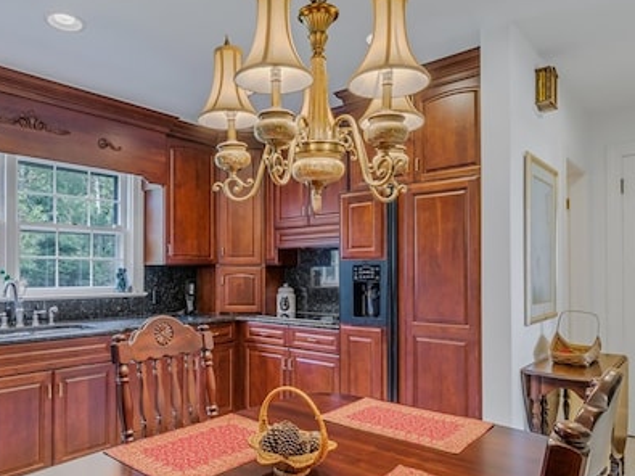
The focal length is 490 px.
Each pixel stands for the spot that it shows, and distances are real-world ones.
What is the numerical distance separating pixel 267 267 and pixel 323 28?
287 centimetres

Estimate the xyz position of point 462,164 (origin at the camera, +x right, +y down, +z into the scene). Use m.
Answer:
(0.81, -0.41, 2.93)

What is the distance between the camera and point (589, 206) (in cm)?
416

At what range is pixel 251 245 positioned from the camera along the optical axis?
416 cm

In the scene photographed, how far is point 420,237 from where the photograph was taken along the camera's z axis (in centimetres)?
307

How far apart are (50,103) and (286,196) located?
185 centimetres

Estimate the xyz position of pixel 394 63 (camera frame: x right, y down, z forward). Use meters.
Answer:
(0.19, -0.44, 1.31)

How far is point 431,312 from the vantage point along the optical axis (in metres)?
2.97

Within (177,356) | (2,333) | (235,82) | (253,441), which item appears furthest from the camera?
(2,333)

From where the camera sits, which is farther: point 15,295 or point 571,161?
point 571,161

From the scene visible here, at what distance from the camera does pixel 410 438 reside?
1.52m

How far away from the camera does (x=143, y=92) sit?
346cm

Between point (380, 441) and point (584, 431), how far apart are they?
90 cm

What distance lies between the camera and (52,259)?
11.3ft

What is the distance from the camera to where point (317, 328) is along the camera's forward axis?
139 inches

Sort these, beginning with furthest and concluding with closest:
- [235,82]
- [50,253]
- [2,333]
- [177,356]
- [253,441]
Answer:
[50,253]
[2,333]
[177,356]
[235,82]
[253,441]

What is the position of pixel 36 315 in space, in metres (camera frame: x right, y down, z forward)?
(-1.96, 0.54, 3.17)

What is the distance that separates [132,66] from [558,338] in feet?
10.1

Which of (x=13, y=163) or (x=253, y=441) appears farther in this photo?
(x=13, y=163)

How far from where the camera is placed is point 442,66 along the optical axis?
302 centimetres

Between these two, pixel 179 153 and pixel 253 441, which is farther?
pixel 179 153

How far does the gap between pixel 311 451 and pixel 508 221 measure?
1907mm

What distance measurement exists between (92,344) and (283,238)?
67.8 inches
